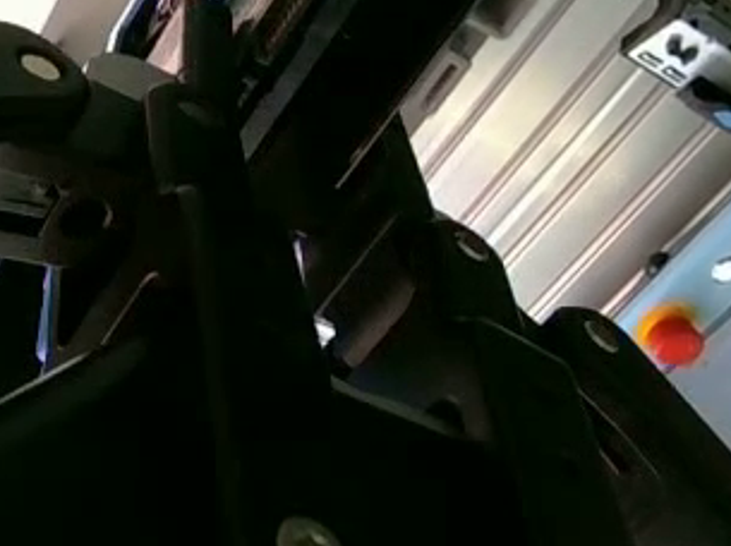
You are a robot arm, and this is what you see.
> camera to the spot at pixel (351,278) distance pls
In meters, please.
0.134 m
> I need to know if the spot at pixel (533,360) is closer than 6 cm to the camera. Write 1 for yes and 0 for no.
0
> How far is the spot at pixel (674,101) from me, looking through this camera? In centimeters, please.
55.2 cm
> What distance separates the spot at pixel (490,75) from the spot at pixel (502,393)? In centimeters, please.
45.0 cm
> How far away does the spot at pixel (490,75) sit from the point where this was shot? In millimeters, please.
528 mm
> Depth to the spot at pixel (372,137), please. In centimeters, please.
13.7 cm
